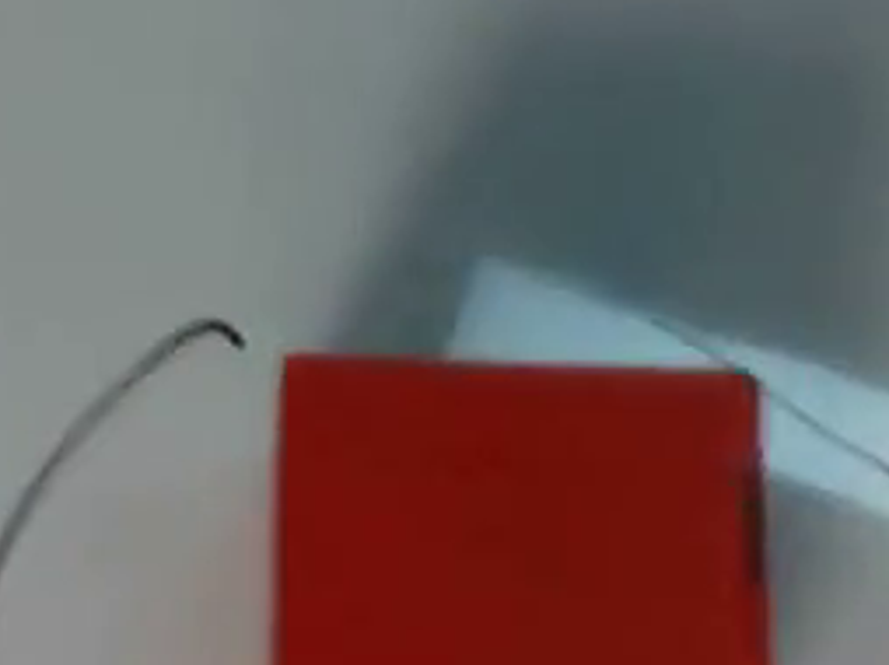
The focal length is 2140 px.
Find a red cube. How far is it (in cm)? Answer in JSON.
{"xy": [516, 600], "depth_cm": 21.1}
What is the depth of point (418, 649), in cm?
21.1
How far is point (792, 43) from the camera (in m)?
0.28
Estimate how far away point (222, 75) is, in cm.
28.2
